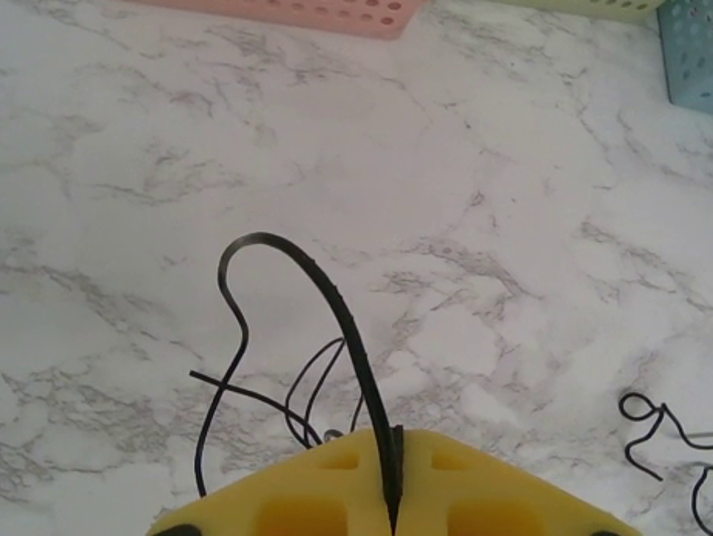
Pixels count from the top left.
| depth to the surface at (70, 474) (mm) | 297 |
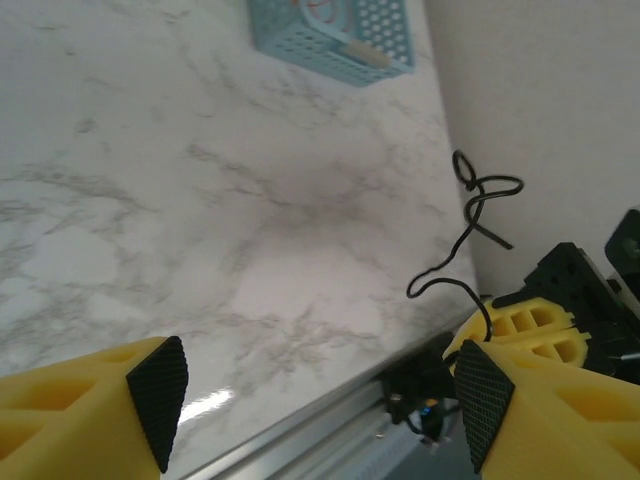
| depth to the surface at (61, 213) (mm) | 265 |
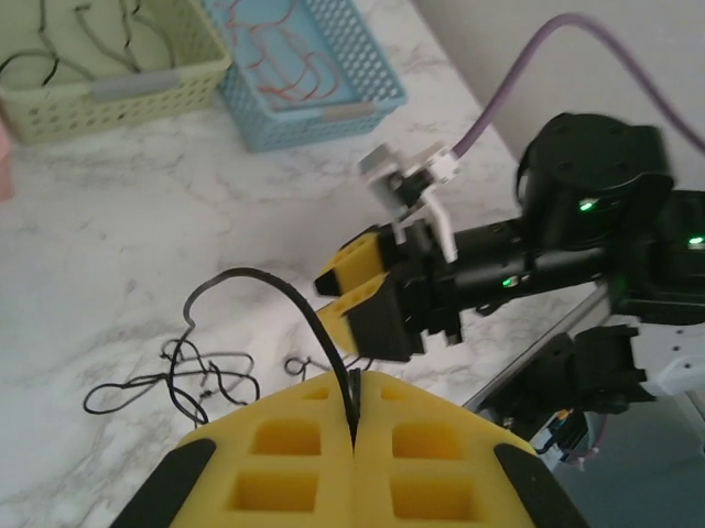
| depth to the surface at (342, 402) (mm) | 78 |
